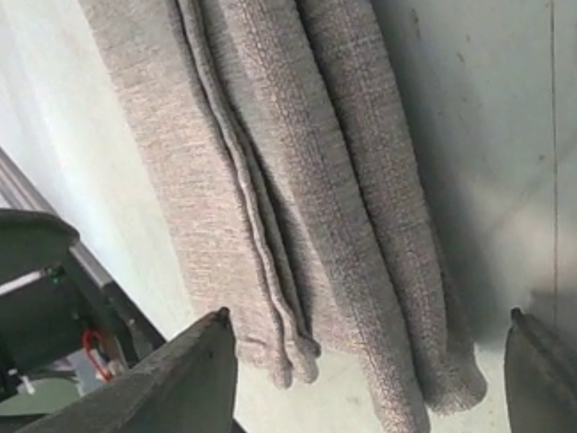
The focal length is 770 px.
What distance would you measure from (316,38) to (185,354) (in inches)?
2.63

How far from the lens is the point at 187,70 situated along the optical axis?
0.709 feet

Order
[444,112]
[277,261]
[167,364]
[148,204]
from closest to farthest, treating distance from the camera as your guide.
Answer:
[167,364]
[444,112]
[277,261]
[148,204]

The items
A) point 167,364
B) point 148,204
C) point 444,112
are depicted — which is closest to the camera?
point 167,364

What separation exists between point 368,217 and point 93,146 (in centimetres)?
27.7

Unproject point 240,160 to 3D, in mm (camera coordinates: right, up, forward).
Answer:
(-12, 15, 210)

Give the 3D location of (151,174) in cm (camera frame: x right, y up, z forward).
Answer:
(-4.7, 1.4, 27.7)

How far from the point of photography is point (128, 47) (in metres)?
0.250

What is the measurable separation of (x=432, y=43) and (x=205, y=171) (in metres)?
0.111

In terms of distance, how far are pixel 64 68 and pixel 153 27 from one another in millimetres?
174

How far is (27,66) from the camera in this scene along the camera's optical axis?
18.28 inches

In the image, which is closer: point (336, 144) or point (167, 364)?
point (167, 364)

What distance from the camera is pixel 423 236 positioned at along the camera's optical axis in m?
0.153

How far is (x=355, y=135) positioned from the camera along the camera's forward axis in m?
0.150

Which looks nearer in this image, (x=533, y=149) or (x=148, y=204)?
(x=533, y=149)

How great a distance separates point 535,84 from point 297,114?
0.048 metres

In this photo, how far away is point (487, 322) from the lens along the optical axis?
6.13 inches

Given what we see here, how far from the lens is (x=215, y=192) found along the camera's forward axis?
23.3 centimetres

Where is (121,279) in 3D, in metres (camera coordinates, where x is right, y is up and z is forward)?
(-0.098, -0.038, 0.474)

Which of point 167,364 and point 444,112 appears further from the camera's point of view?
point 444,112

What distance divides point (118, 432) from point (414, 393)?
85mm

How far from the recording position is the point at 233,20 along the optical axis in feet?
0.491

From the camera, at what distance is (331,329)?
0.209 m
